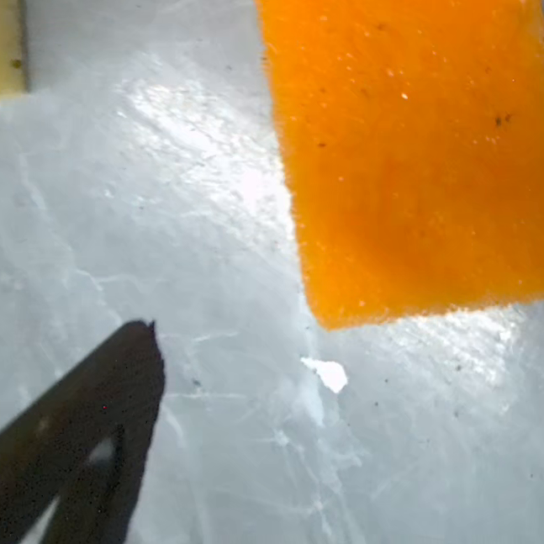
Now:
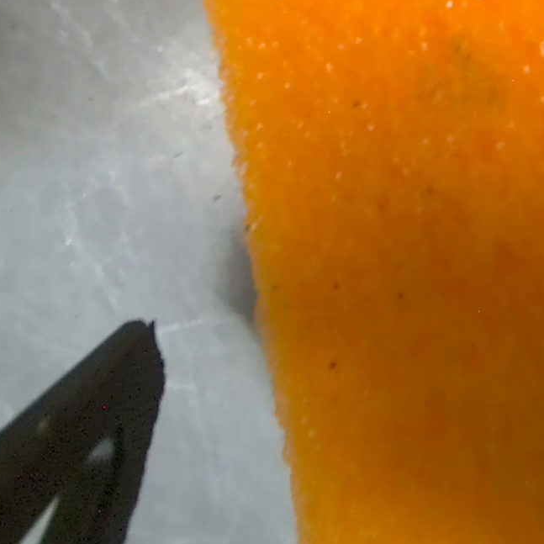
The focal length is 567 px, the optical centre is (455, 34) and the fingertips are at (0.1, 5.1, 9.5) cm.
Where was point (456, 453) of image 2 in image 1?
[403, 195]
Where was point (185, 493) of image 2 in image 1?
[204, 297]
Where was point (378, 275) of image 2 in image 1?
[349, 80]
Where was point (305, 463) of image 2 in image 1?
[304, 215]
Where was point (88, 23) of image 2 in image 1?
out of view
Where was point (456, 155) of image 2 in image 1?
out of view
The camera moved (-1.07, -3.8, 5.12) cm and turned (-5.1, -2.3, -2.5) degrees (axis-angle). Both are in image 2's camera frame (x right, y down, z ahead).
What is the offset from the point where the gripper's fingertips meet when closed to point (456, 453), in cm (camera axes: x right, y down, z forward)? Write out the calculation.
Match in image 1: (403, 195)
Lens distortion: small
With the camera's turn undone = (403, 195) rotated by (5.1, 2.3, 2.5) degrees = (421, 139)
Shift in y = 139 - 453 = -314 px
Pixels from centre = 139 - 34 = 105 px
Depth = (focal length * move down - pixels from centre * move ahead) / shift = (567 * (-3.8) - 105 * 5.12) / (-314) = (-2154.6 - 537.6) / (-314) = -2692.2 / (-314) = 8.6 cm
Right of the camera ~ 0.0 cm
Down from the camera ~ 5.9 cm
Offset = (right, down, depth) - fingertips = (0.0, 5.9, 8.6) - (0.1, 5.1, 9.5) = (-0.1, 0.8, -0.9) cm
Between the fingers? yes
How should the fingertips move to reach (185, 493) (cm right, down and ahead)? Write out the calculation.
Match in image 1: (204, 297)
Lens distortion: small
With the camera's turn undone = (204, 297) rotated by (5.1, 2.3, 2.5) degrees = (229, 224)
Shift in y = 224 - 493 = -269 px
Pixels from centre = 224 - 34 = 190 px
Depth = (focal length * move down - pixels from centre * move ahead) / shift = (567 * (-3.8) - 190 * 5.12) / (-269) = (-2154.6 - 972.8) / (-269) = -3127.4 / (-269) = 11.6 cm
Right of the camera ~ -5.5 cm
Down from the camera ~ 8.8 cm
Offset = (right, down, depth) - fingertips = (-5.5, 8.8, 11.6) - (0.1, 5.1, 9.5) = (-5.6, 3.7, 2.1) cm
Between the fingers? no
